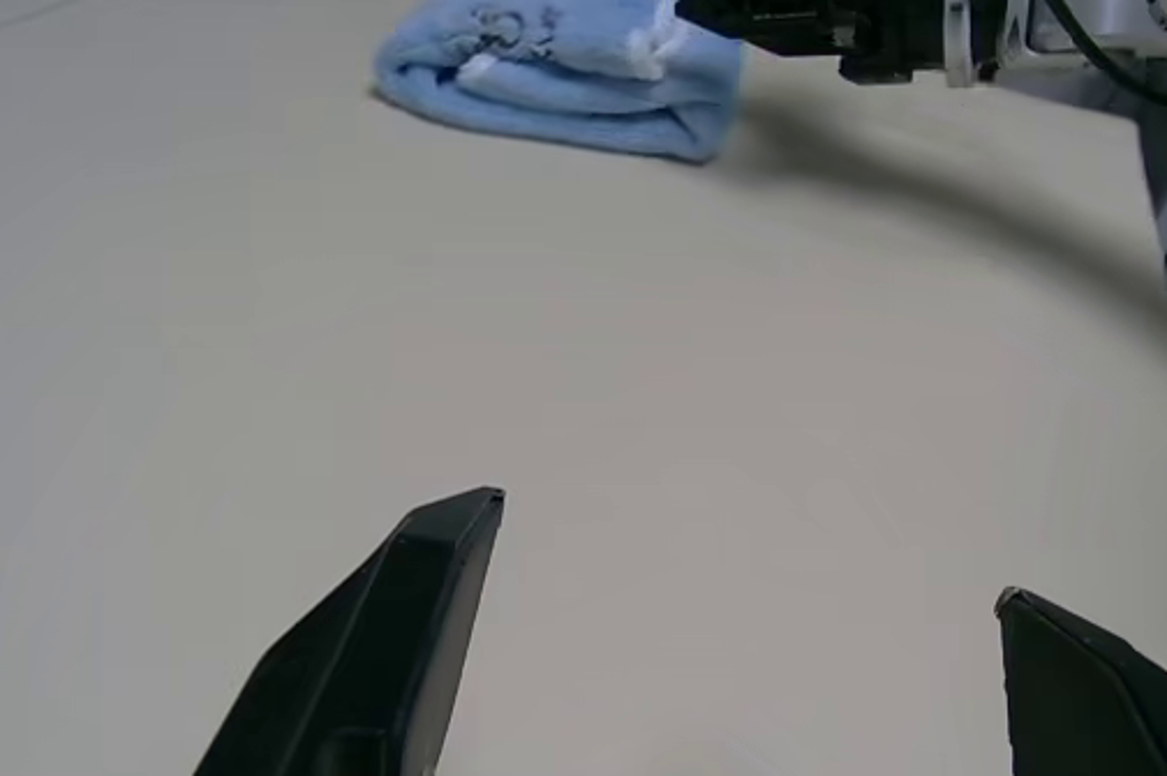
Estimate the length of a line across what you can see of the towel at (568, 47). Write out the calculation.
True size ~ 17.4 cm
Opposite edges: (405, 23), (741, 74)
Size in the image = sqrt((741 - 405)**2 + (74 - 23)**2) = 340 px
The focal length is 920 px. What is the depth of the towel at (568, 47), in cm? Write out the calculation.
Depth = focal length * true size / size in the image = 920 * 17.4 / 340 = 47.1 cm
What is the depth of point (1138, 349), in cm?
38.2
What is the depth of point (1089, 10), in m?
0.357
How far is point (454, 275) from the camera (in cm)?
37.1
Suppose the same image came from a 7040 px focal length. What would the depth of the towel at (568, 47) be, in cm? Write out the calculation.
Depth = focal length * true size / size in the image = 7040 * 17.4 / 340 = 360.3 cm
